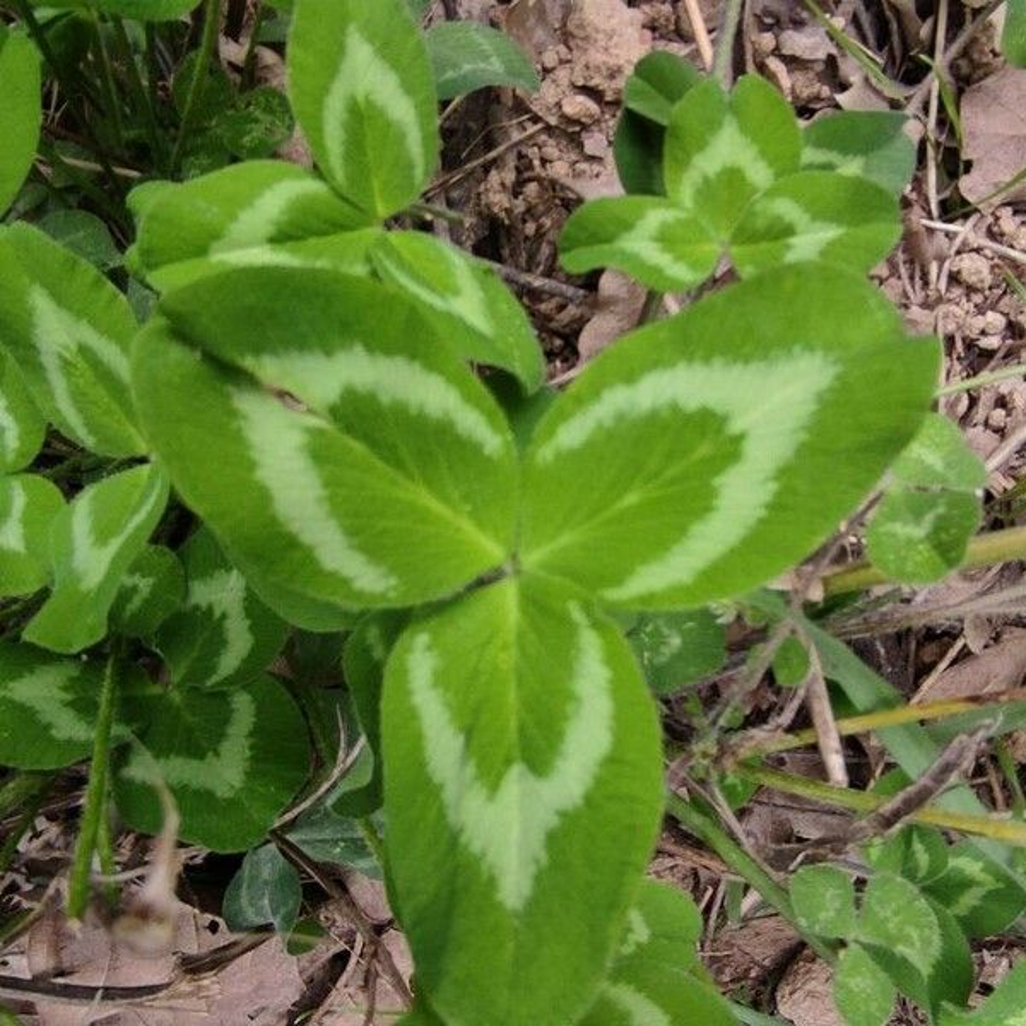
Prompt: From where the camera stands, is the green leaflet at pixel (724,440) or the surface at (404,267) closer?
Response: the green leaflet at pixel (724,440)

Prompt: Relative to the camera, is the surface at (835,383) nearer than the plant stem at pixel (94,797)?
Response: yes

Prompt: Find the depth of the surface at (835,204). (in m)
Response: 0.202 m

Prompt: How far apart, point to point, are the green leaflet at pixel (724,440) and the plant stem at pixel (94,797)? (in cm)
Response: 7.4 cm

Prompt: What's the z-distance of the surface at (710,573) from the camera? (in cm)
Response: 14.9 cm

